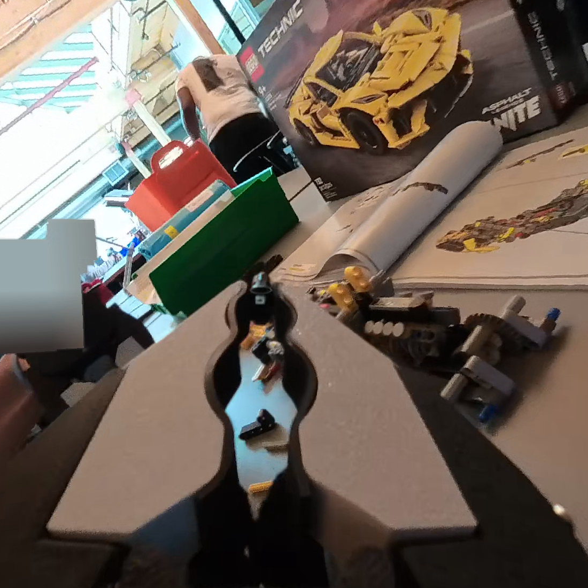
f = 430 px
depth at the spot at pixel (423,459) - 7.4 cm.
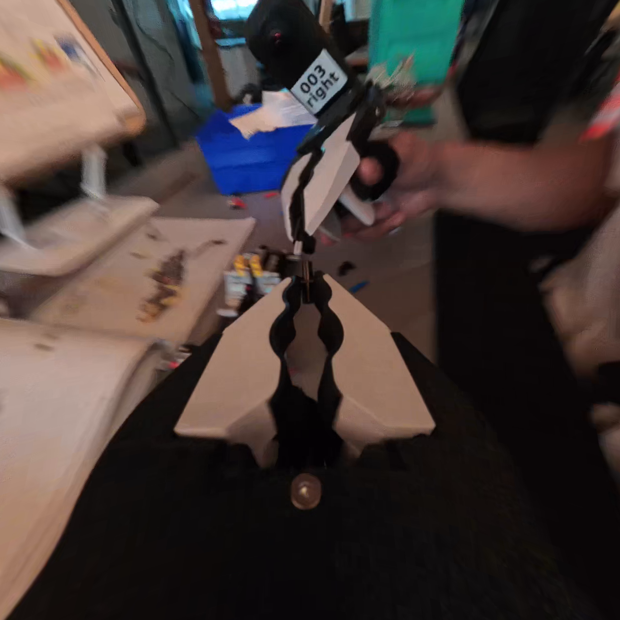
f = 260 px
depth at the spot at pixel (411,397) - 7.2 cm.
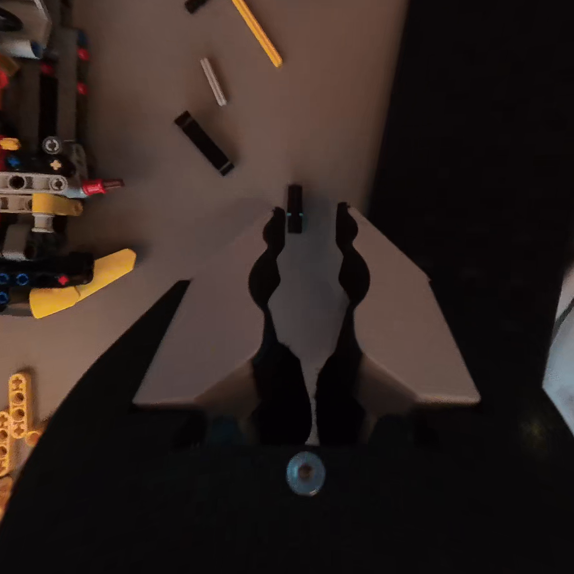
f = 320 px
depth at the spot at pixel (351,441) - 16.0 cm.
